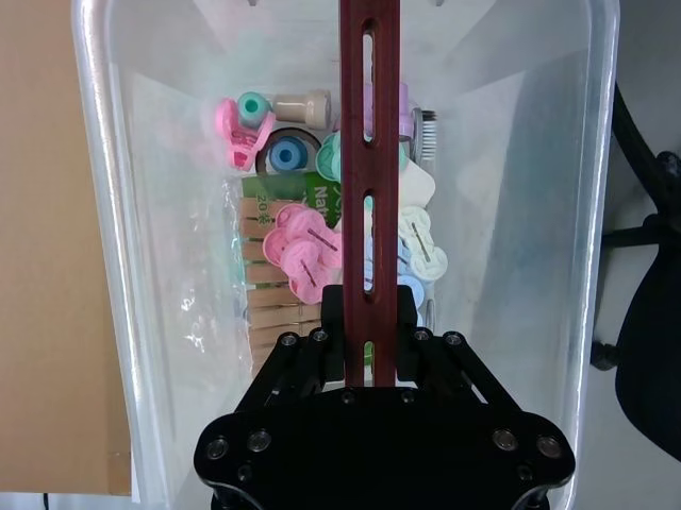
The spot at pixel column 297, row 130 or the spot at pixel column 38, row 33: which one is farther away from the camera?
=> the spot at pixel column 38, row 33
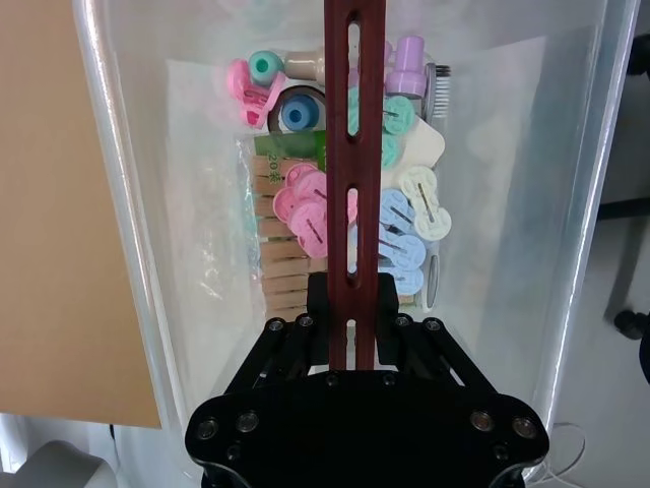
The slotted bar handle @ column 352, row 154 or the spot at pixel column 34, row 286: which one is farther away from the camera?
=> the spot at pixel column 34, row 286
